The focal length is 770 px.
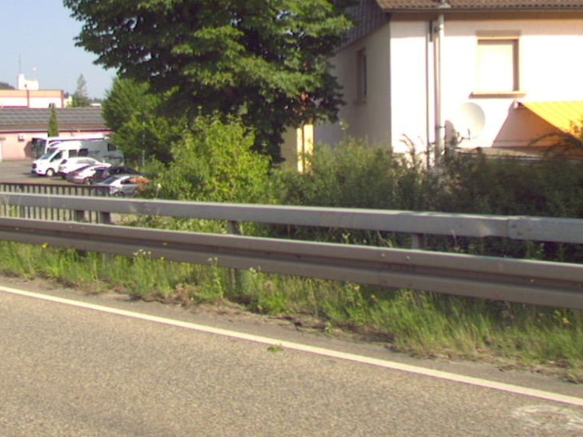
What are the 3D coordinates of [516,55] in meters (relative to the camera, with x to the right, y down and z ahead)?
(5.25, -3.73, 18.13)

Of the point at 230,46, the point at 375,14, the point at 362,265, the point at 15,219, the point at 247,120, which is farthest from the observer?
the point at 247,120

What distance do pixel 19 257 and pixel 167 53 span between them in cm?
889

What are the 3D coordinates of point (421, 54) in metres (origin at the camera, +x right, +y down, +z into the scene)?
(2.98, -3.69, 17.74)

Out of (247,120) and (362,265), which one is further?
(247,120)

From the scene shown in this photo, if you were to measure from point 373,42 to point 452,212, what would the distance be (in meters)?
11.1

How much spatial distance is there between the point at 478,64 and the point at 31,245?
40.3ft

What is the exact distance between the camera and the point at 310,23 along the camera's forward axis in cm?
1789

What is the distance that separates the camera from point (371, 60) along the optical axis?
1959 centimetres

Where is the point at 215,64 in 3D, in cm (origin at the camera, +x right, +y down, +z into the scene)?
(-187, -370, 1867)

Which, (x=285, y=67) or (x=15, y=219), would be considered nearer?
(x=15, y=219)

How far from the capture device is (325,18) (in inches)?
705

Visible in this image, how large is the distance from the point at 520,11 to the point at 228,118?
7.51 meters

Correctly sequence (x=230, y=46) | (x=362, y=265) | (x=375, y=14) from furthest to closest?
(x=375, y=14), (x=230, y=46), (x=362, y=265)

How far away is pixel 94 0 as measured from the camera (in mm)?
17122

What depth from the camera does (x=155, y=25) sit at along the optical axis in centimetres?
1777

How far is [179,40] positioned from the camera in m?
17.3

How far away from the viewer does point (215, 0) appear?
1600 cm

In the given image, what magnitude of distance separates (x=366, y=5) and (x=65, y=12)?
25.0ft

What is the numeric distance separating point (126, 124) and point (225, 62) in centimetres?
4116

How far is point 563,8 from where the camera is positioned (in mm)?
18233

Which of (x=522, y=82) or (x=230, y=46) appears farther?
(x=522, y=82)

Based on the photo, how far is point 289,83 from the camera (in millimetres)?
19089
